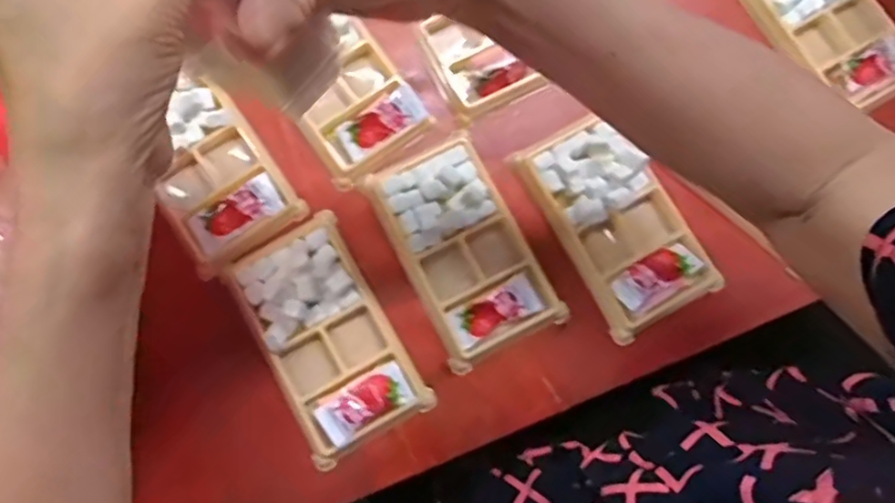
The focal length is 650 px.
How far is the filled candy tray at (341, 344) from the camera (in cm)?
40.0
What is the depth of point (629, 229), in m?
0.403
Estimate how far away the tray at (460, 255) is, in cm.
41.2
